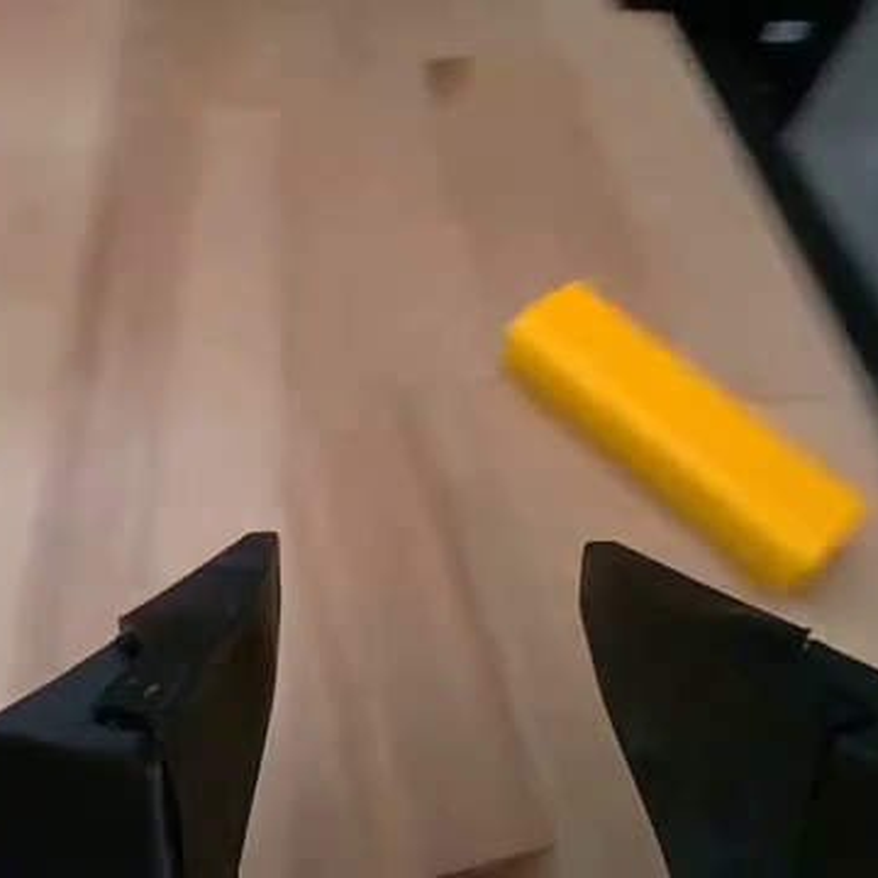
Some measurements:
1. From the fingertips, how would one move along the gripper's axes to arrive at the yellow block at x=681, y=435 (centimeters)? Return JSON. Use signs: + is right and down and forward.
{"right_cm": 5, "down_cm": 0, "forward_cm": 6}
